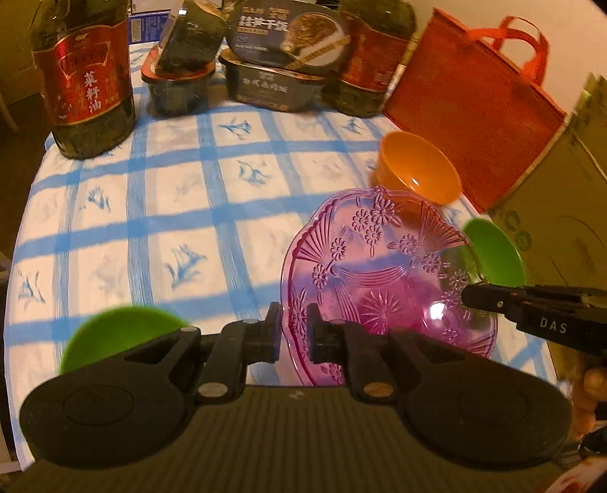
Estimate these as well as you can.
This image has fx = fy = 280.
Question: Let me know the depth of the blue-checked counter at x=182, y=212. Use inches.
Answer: 13.3in.

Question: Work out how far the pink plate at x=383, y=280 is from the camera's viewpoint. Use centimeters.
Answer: 21.8cm.

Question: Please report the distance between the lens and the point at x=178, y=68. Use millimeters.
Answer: 351mm.

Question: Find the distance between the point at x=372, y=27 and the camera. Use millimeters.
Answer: 379mm.

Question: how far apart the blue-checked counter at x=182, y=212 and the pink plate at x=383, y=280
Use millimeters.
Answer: 255mm.

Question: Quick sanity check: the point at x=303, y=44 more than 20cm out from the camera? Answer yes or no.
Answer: Yes.

